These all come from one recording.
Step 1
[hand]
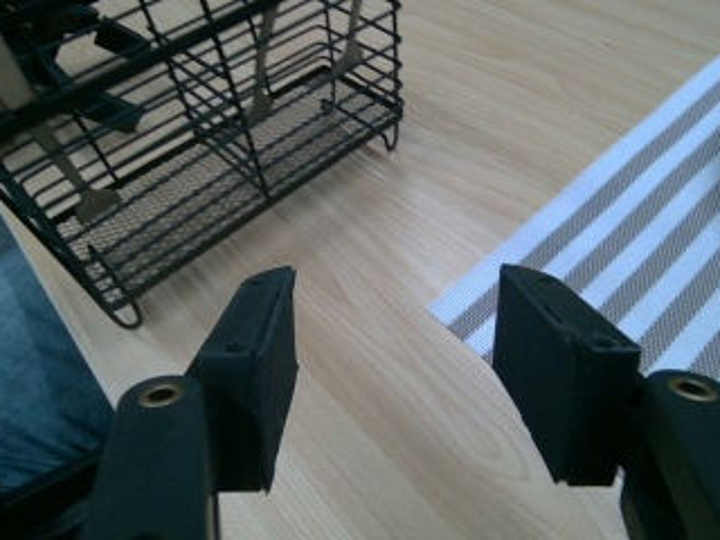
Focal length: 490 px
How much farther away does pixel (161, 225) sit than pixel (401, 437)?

8.0 centimeters

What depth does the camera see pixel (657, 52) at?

35.9 centimeters

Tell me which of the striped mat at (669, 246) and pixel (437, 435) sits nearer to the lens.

pixel (437, 435)

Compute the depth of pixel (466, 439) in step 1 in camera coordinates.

21.1 centimeters

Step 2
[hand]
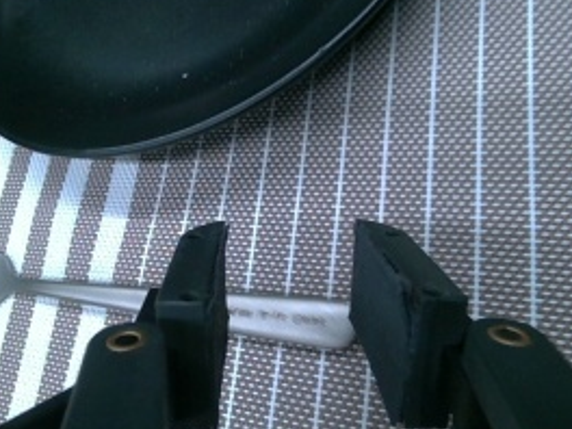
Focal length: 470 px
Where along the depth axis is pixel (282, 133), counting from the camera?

15.6 centimeters

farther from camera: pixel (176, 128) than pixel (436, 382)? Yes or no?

yes

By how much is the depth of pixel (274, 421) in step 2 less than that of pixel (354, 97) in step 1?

21.8 centimeters

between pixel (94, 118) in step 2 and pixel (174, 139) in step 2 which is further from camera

pixel (94, 118) in step 2

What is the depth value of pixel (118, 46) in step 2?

18.1 centimeters

